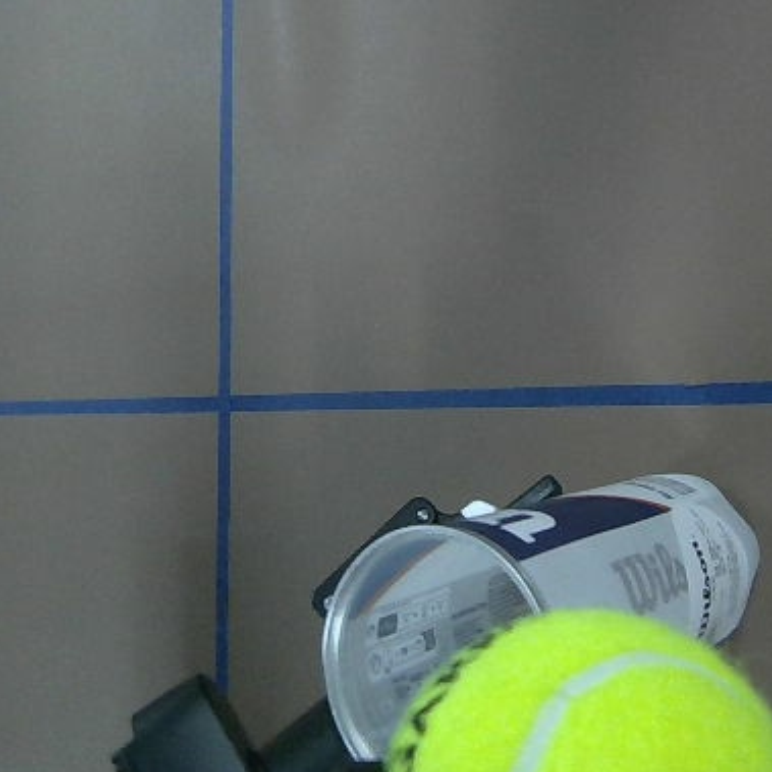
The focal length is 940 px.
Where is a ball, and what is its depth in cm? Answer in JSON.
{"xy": [571, 693], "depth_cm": 12.6}
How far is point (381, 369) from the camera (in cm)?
53.3
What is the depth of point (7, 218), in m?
0.72
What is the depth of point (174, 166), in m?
0.63
